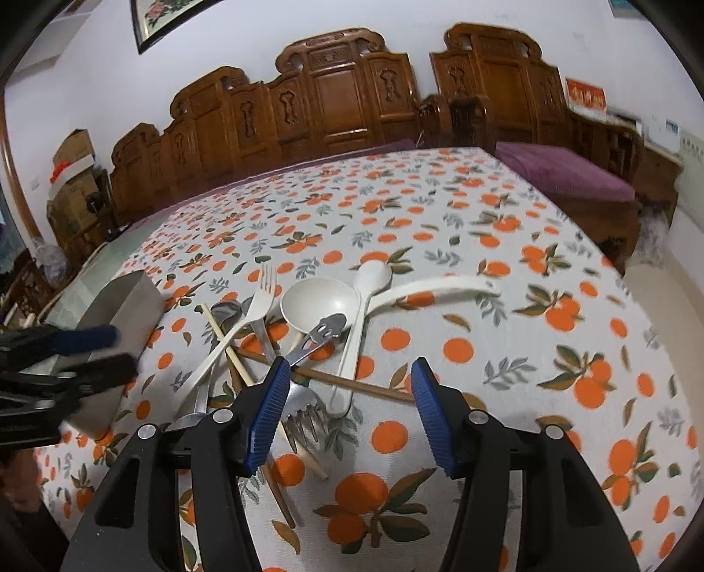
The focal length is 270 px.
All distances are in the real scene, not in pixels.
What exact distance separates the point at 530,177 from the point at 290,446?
81.8cm

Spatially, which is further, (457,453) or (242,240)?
(242,240)

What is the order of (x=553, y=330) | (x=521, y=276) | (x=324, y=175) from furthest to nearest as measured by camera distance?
(x=324, y=175), (x=521, y=276), (x=553, y=330)

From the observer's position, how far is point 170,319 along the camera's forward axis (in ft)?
0.869

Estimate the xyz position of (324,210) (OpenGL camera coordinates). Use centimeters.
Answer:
(-3.7, 12.5, -37.7)

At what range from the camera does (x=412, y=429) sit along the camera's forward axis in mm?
139

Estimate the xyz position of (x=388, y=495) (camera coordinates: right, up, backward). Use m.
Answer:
(0.020, -0.103, -0.113)

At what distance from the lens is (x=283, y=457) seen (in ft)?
0.455

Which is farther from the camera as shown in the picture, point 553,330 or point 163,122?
point 163,122

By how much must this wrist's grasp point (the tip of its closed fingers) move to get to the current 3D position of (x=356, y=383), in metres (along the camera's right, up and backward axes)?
(0.003, -0.018, -0.037)

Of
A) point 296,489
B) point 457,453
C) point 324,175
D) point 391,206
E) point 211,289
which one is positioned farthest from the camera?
point 324,175

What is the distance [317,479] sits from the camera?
12.6cm

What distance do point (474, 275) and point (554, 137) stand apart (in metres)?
1.328

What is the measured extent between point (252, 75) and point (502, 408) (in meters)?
1.568

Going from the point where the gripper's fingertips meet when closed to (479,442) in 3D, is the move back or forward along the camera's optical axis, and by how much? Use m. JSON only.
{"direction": "back", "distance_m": 0.067}

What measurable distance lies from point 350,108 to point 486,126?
71.5cm

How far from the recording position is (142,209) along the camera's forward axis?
1.382m

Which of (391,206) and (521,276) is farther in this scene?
(391,206)

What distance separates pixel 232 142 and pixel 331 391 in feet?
4.692

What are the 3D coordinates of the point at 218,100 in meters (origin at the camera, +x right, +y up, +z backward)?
(-0.695, 1.036, -1.018)

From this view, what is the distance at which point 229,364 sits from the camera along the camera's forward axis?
0.649ft

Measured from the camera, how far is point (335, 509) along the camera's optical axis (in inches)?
4.37

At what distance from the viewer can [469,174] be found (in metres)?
0.400

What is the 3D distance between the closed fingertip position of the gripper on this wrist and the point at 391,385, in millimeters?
46

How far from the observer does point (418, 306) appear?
20.8 centimetres

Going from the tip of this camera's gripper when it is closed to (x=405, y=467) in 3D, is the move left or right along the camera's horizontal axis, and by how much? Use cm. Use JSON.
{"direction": "right", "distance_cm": 2.9}

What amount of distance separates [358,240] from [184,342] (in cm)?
21.5
